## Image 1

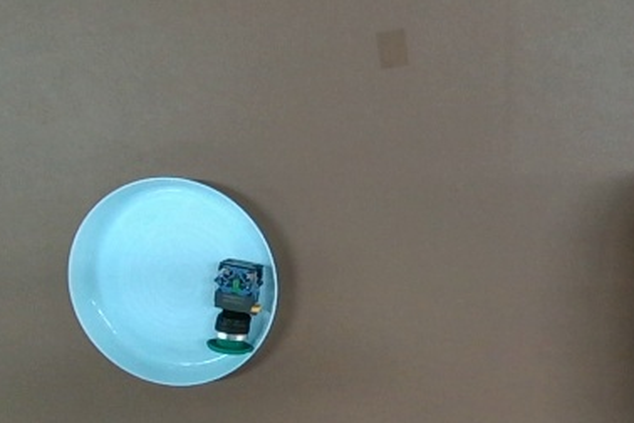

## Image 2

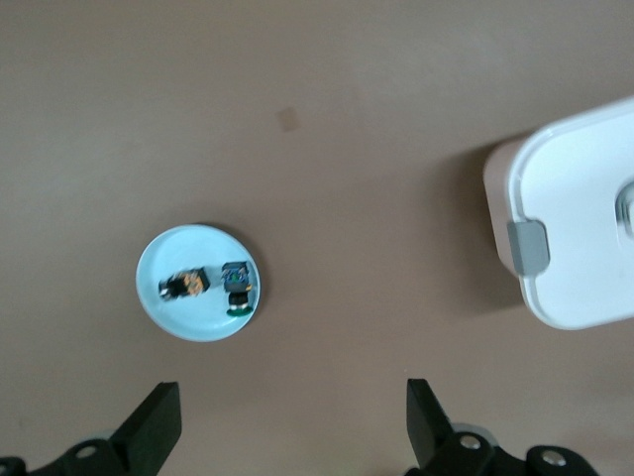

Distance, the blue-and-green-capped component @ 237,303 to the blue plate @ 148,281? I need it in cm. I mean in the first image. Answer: 9.2
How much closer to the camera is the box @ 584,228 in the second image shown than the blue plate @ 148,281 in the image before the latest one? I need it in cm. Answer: 16.9
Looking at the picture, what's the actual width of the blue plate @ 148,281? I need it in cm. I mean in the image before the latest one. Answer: 18.6
